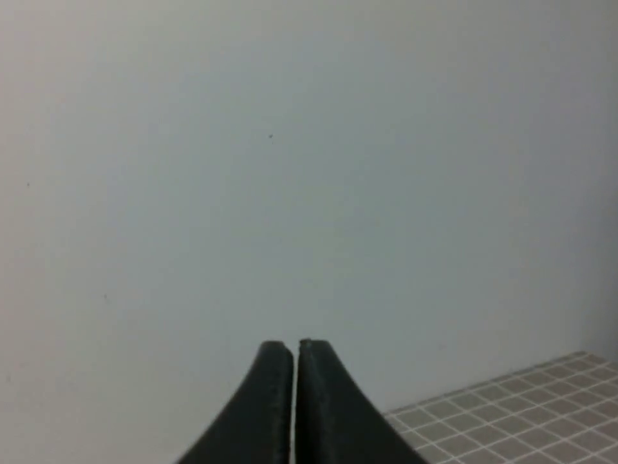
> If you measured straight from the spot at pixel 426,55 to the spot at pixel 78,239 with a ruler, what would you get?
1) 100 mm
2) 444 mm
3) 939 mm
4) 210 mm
2
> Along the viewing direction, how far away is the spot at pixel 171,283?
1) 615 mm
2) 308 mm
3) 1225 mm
1
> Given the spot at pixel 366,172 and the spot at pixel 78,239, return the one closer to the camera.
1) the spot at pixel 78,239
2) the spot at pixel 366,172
1
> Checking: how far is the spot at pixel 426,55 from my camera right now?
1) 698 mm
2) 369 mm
1
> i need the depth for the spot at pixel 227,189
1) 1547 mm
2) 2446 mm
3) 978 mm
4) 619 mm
4
